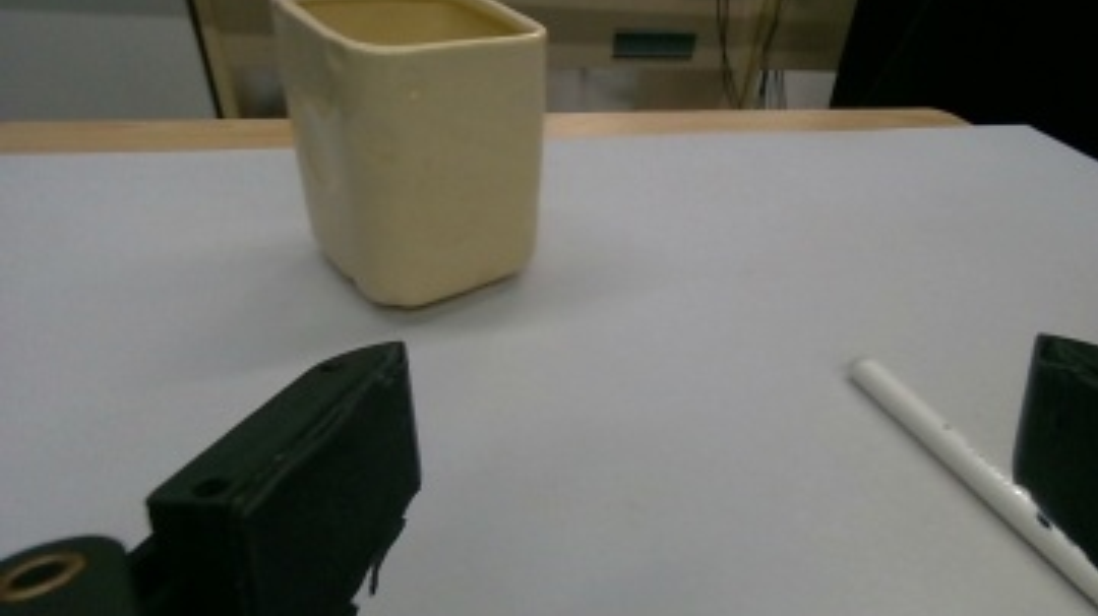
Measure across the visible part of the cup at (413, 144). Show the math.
Physical span ≈ 9.5 cm
Endpoints: (297, 144), (541, 144)
Span in the image = 541 − 297 = 244 px
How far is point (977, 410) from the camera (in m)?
0.29
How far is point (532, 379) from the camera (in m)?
0.26
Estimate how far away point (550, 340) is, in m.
0.28
